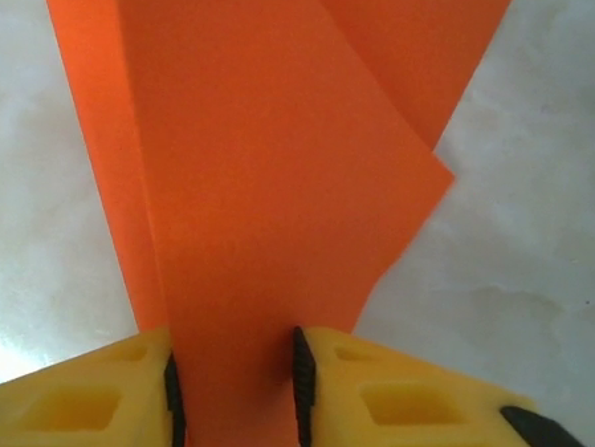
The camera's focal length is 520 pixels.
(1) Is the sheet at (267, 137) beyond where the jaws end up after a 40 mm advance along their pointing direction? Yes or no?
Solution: No
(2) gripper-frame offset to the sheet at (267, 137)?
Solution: Right: 4 mm, up: 35 mm, forward: 17 mm
